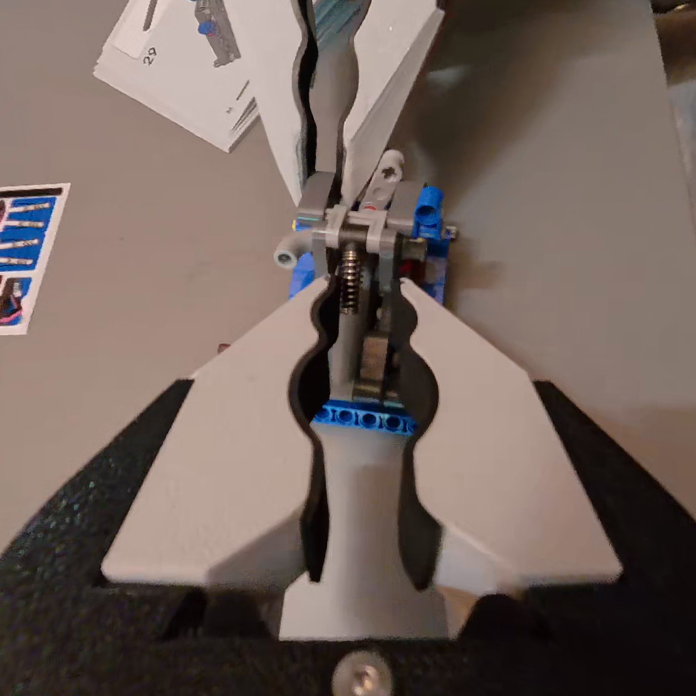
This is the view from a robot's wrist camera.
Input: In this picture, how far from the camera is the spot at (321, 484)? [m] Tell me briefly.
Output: Estimated at 0.077 m.
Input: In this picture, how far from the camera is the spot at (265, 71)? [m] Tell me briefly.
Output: Depth: 0.149 m.
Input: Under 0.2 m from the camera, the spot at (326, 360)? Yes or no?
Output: yes
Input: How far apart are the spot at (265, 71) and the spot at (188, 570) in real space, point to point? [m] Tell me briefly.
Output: Approximately 0.138 m.
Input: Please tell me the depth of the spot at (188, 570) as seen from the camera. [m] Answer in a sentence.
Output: I'd say 0.066 m.
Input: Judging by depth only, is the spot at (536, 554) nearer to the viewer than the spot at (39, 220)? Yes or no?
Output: yes
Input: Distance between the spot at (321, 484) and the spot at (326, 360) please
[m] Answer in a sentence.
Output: It's about 0.041 m.
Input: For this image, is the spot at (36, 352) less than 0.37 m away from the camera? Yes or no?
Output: yes
